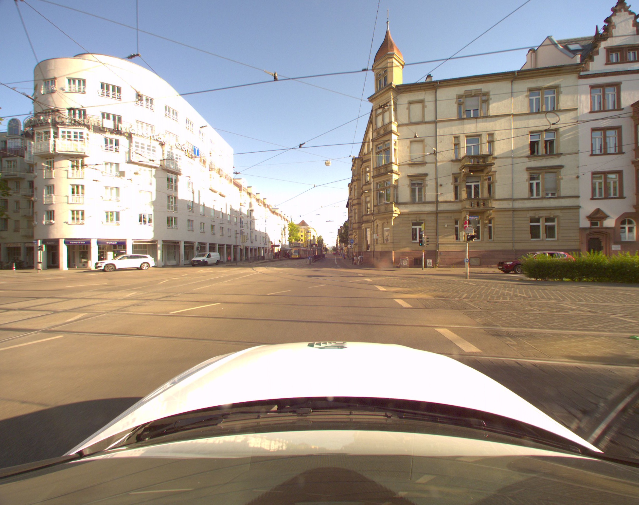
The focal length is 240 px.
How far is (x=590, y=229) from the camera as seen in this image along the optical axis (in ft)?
69.1

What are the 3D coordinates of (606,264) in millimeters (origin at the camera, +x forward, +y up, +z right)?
(11792, -639, 13936)

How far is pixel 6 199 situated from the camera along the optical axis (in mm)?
34737

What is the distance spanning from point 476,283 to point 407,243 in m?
12.5

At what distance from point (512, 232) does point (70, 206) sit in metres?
45.4

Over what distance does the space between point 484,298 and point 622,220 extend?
2846cm

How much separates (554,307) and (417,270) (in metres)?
14.8

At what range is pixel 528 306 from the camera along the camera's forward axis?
682 centimetres

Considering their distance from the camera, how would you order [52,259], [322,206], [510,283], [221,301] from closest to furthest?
1. [221,301]
2. [510,283]
3. [322,206]
4. [52,259]

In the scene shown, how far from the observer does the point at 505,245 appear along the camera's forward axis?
22102mm

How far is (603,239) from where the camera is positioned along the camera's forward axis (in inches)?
831

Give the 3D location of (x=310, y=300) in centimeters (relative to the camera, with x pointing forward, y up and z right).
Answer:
(775, -157, -43)

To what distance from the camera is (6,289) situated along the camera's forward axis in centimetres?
1070

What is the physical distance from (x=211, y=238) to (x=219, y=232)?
9.69 feet

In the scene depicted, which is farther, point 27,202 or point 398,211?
point 27,202

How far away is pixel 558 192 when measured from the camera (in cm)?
2166

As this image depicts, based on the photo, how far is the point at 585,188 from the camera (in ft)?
69.6

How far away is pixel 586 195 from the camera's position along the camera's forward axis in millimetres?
21165

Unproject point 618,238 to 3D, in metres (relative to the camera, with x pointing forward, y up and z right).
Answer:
(20.76, 1.08, 25.53)

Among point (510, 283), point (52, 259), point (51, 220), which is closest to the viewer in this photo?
point (510, 283)

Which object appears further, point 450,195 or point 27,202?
point 27,202

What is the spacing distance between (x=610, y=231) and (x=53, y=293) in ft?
123

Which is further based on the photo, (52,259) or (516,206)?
(52,259)
